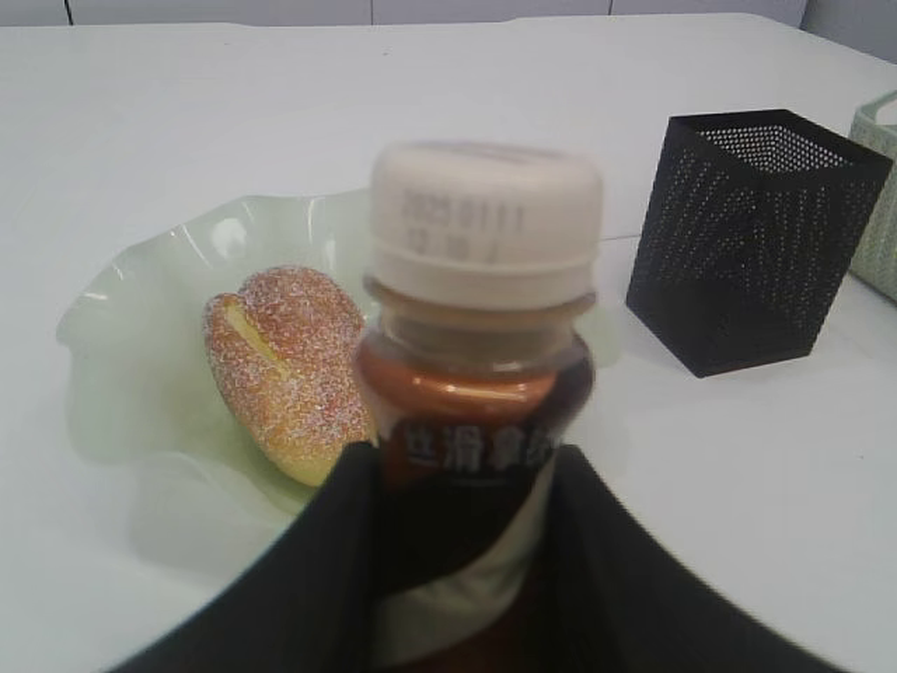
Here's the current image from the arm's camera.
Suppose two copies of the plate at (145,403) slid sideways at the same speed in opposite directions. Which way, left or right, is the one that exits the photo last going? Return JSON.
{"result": "right"}

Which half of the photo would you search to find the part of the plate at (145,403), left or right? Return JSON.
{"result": "left"}

